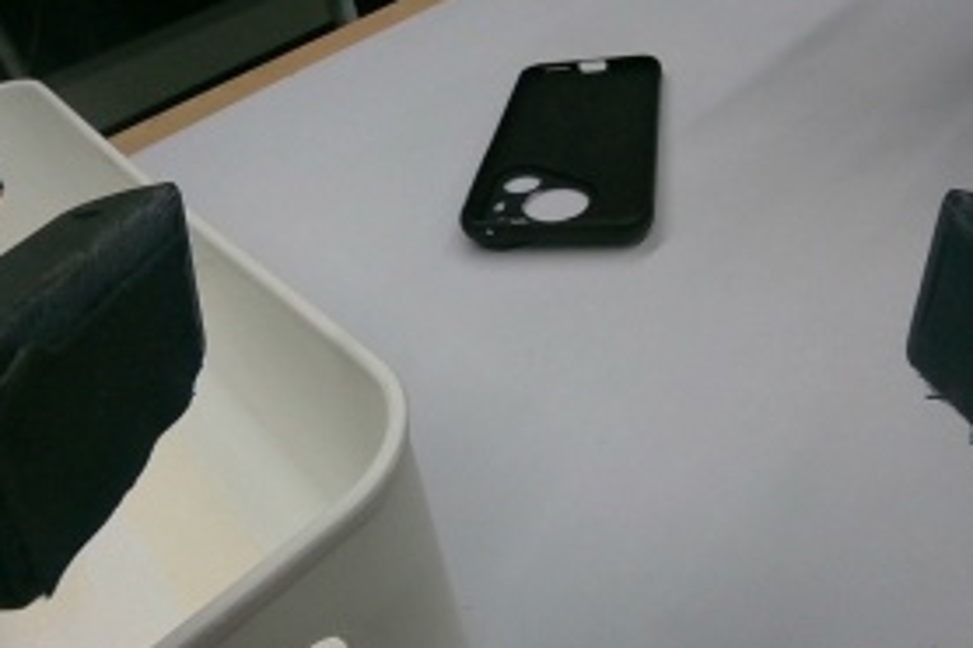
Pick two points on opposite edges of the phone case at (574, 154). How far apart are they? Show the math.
Actual span ≈ 8.0 cm
Endpoints: (488, 154), (656, 154)
Span in the image = 656 - 488 = 168 px
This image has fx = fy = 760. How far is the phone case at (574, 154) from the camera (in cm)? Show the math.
Depth = focal length · actual span / span in the image = 760 · 8.0 / 168 = 36.2 cm
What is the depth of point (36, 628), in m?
0.205
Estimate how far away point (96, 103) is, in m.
1.669
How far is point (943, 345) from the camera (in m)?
0.082
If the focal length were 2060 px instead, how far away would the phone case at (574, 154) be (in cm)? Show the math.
Depth = focal length · actual span / span in the image = 2060 · 8.0 / 168 = 98.1 cm
